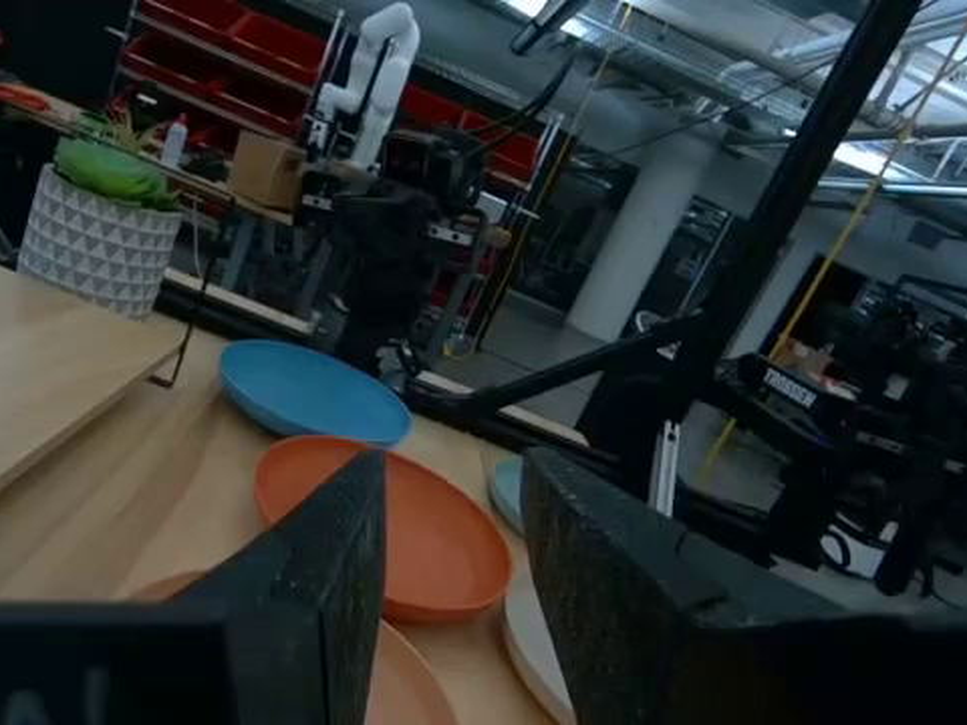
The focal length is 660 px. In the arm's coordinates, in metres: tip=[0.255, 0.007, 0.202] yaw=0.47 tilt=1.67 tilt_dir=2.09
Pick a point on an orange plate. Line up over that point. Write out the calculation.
Orange plate: at (446, 546)
Going straight down, the gripper lands: below the image
Error right in the image ≈ 0.101 m
Error up in the image ≈ 0.357 m
Image right, in the arm's axes = (cos(yaw), sin(yaw)) = (cos(0.47), sin(0.47)) = (0.892, 0.453)
Image up, in the arm's axes = (-sin(yaw), cos(yaw)) = (-0.453, 0.892)
Move = error right * image right + error up * image up = 0.101 * (0.892, 0.453) + 0.357 * (-0.453, 0.892) = (-0.072, 0.364) m
Goal = tip + move = (0.255, 0.007) + (-0.072, 0.364) = (0.183, 0.371) m
Distance to move = sqrt((-0.072)^2 + 0.364^2) = 0.371 m
Lined up to begin with (within 0.02 m)? 0.371 >= 0.02, so no
